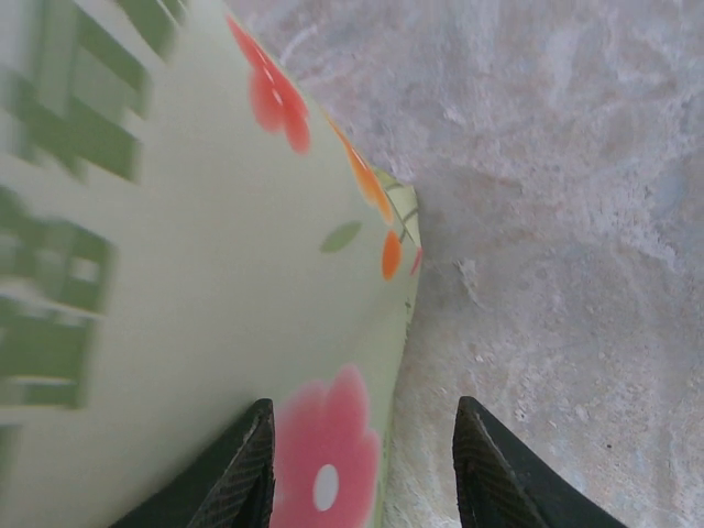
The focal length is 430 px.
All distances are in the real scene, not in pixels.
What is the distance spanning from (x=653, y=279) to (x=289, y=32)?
0.284 metres

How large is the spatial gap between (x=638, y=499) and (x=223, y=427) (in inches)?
6.33

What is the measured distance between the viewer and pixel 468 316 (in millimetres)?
206

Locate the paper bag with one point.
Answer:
(209, 231)

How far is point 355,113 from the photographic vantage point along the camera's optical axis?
0.877 feet

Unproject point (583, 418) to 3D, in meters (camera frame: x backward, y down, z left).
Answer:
(-0.174, 0.063, -0.093)

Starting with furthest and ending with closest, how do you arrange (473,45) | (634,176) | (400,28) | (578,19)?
(400,28) → (473,45) → (578,19) → (634,176)

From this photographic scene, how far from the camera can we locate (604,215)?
7.44 inches

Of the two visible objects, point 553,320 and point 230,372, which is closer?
point 230,372

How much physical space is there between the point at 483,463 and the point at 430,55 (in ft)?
0.783

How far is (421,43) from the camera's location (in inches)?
10.13

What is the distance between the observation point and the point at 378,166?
0.250m

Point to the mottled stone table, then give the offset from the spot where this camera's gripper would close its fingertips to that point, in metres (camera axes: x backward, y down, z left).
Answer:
(561,220), offset (-0.102, -0.055, -0.092)

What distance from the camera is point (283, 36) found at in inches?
12.49

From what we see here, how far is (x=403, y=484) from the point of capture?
0.657 feet

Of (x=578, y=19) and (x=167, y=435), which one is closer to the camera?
(x=167, y=435)

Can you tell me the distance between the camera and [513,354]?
19.2 centimetres

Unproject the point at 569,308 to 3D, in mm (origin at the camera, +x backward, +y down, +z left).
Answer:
(-186, 19, -93)

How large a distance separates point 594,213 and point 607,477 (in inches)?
4.29
